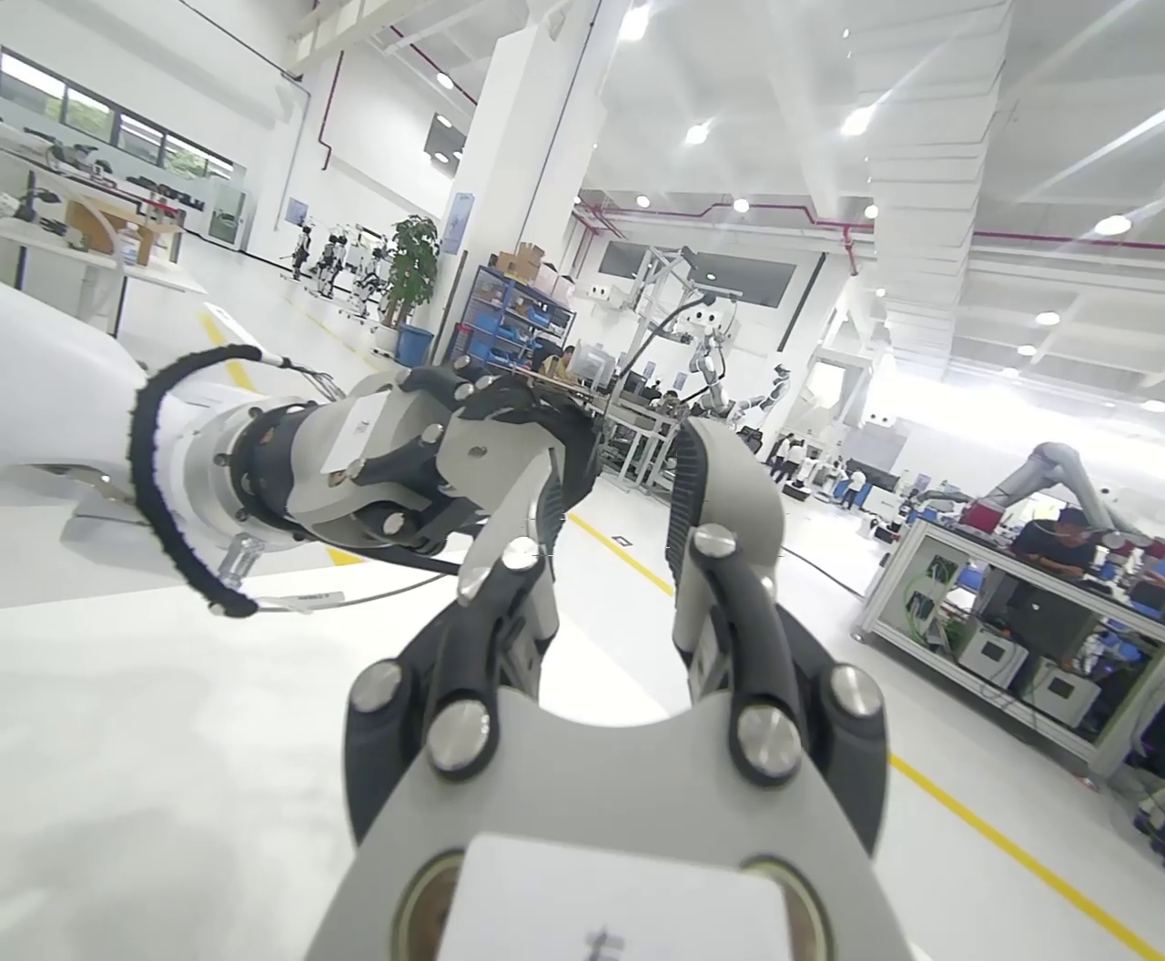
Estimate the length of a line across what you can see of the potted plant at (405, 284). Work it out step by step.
Actual size ≈ 56.4 cm
Edge pixels: (387, 280), (433, 290)
Size in the image = √((433 − 387)² + (290 − 280)²) = 47 px
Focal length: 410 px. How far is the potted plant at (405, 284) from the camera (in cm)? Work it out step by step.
Distance = focal length × actual size / size in the image = 410 × 56.4 / 47 = 492.0 cm
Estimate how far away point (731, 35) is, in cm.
425.6
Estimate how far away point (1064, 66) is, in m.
3.229
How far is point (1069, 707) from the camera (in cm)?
224.4
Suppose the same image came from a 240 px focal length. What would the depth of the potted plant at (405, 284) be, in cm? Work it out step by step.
Distance = focal length × actual size / size in the image = 240 × 56.4 / 47 = 288.0 cm
